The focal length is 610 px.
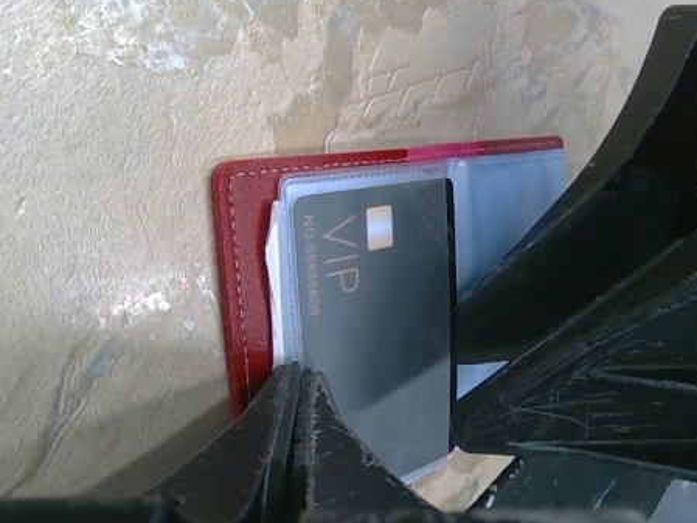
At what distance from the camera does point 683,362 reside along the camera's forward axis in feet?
0.444

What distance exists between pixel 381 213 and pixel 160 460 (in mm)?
81

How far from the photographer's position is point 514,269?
17.6cm

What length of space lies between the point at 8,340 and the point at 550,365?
111 millimetres

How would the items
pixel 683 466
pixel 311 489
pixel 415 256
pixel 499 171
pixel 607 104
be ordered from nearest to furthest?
pixel 311 489, pixel 683 466, pixel 415 256, pixel 499 171, pixel 607 104

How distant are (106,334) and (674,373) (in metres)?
0.122

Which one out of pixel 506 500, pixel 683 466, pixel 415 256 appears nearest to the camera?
pixel 683 466

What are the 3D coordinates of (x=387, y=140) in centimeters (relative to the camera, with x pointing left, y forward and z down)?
(-1.1, 17.2, -3.4)

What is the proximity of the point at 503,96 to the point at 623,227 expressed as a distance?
65mm

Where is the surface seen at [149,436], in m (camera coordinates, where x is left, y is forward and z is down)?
(0.043, 0.128, 0.038)

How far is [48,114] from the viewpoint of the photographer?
0.354ft

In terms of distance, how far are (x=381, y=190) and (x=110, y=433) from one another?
8.8cm

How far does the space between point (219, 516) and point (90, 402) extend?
0.063m

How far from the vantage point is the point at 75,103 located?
111 mm

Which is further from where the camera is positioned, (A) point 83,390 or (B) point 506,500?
(B) point 506,500

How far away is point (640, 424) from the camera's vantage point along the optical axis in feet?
0.467

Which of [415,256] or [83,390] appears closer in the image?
[83,390]

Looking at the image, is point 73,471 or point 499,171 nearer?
point 73,471

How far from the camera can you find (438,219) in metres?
0.176

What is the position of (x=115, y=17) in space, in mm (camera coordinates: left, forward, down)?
(44, 115, -46)

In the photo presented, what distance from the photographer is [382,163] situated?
6.50 inches

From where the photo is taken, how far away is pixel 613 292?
0.136 meters

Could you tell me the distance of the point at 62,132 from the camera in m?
0.110
